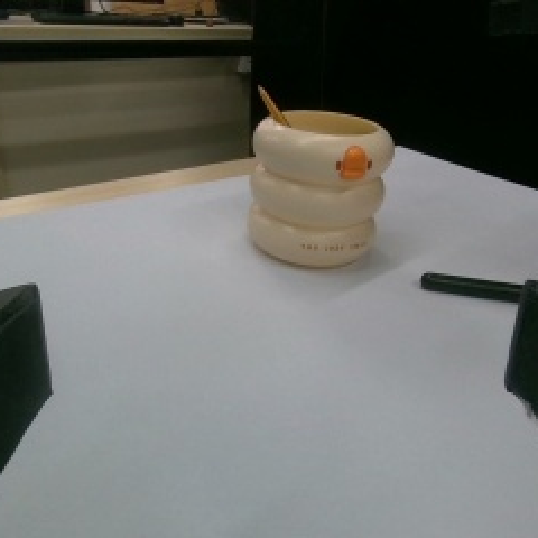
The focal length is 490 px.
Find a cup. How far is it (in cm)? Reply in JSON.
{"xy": [321, 158], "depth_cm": 32.3}
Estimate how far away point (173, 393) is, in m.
0.25
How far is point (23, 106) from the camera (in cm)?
142.7
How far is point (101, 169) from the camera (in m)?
1.66
